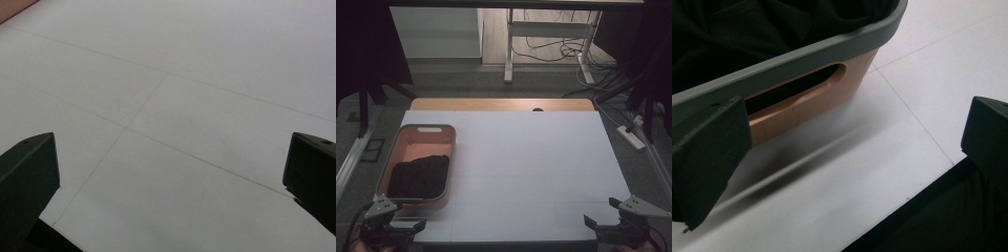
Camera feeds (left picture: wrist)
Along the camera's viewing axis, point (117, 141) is 22 centimetres out.
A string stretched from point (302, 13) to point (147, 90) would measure 27 centimetres.
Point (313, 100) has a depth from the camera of 25 centimetres.
